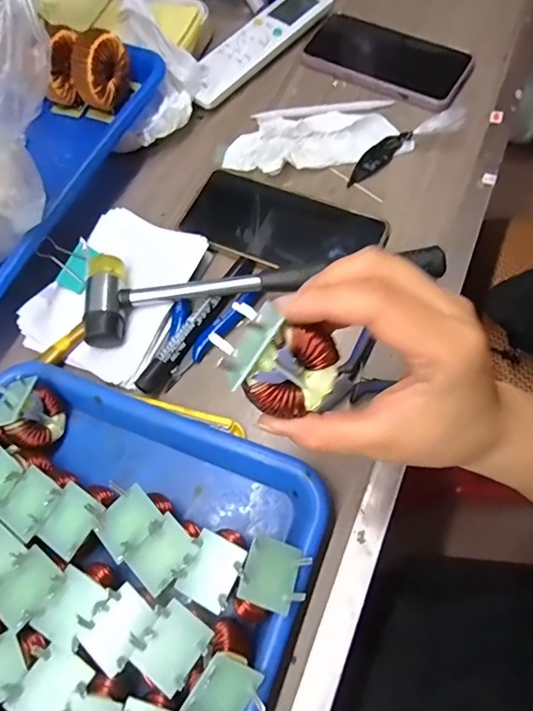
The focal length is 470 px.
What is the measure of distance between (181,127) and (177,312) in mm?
188

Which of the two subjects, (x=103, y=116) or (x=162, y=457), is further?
(x=103, y=116)

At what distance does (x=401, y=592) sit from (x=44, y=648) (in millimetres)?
285

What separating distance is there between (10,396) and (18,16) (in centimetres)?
22.6

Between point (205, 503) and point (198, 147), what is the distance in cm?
32.4

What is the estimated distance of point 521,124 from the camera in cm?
114.6

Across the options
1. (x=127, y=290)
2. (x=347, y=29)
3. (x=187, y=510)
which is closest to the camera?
(x=187, y=510)

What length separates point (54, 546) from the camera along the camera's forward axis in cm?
27.2

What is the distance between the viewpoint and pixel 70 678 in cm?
24.4

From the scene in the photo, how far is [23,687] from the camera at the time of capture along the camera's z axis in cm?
24.1

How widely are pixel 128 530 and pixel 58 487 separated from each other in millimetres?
53

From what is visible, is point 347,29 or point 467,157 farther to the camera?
point 347,29

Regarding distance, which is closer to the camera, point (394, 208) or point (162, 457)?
point (162, 457)

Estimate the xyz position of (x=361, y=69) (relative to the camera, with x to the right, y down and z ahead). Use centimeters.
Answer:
(9.4, -28.5, 46.5)

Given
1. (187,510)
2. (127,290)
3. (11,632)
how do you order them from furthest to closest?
(127,290) > (187,510) > (11,632)

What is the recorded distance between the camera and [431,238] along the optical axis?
1.283 feet

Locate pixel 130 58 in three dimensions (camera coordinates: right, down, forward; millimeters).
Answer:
(-122, -267, 420)

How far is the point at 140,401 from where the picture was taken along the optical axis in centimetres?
32.4

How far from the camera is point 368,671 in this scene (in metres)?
0.38

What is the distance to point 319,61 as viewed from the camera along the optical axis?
0.47 metres

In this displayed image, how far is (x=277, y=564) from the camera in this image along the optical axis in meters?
0.26

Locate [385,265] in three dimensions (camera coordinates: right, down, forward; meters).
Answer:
(0.047, -0.036, 0.186)

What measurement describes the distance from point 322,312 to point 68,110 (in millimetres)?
377
